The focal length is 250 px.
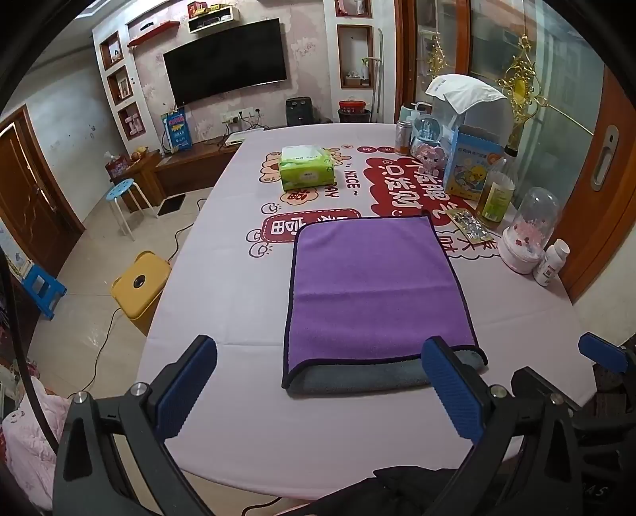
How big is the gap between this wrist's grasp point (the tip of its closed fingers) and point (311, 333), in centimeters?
22.3

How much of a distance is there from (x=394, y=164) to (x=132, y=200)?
2540mm

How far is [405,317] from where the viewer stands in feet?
1.145

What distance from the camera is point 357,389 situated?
28.6 centimetres

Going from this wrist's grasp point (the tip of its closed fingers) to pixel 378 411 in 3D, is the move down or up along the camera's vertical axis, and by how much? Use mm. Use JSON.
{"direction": "down", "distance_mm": 149}

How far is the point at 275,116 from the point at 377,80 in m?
0.971

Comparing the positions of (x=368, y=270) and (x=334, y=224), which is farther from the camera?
(x=334, y=224)

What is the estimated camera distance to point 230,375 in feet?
1.034

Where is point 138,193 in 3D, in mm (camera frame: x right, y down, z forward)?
(-1768, -752, 1871)

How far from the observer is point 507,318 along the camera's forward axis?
326 mm

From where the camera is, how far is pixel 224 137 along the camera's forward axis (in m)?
2.030

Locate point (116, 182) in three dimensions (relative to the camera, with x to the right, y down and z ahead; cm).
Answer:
(-201.7, -87.7, 173.3)

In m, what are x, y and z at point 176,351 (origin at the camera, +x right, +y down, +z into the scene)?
(-0.231, 0.136, 0.340)

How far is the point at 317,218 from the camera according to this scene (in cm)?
51.4

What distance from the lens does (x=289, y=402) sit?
0.288 metres

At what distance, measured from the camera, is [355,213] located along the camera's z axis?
519mm

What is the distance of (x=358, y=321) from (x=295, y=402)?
0.486 feet

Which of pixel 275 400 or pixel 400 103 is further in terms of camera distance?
pixel 400 103

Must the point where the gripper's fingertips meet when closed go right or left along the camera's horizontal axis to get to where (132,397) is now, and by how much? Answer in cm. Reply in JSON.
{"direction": "left", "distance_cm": 6.3}

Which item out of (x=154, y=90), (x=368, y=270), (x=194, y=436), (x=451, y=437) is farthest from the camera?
(x=154, y=90)

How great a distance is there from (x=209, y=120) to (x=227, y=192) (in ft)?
6.431

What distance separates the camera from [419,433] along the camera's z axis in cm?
24.3

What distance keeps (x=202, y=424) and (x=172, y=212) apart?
2143mm

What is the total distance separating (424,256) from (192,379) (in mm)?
425

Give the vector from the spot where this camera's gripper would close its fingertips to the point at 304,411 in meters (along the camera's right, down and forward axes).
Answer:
(-0.016, 0.150, 0.149)

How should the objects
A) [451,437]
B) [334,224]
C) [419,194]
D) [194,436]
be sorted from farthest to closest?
[419,194] > [334,224] > [194,436] > [451,437]

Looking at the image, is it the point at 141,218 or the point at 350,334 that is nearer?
the point at 350,334
